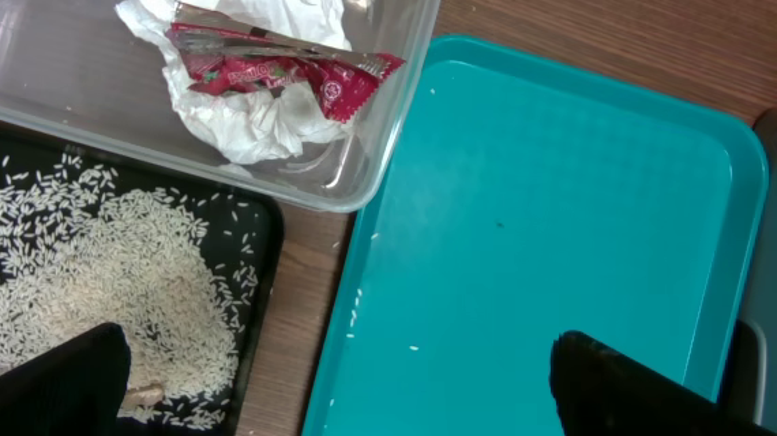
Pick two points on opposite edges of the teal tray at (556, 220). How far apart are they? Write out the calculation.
Actual span: about 30.2 cm
Edge pixels: (355, 228), (734, 321)
Apparent span = sqrt((734 - 355)^2 + (321 - 228)^2) = 390 px
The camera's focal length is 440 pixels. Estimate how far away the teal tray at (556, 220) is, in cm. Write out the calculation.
Depth = focal length * actual span / apparent span = 440 * 30.2 / 390 = 34.1 cm
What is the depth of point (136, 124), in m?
0.304
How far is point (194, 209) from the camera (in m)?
0.306
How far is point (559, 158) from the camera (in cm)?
33.6
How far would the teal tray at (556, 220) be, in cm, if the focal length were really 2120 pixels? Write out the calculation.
Depth = focal length * actual span / apparent span = 2120 * 30.2 / 390 = 164.2 cm
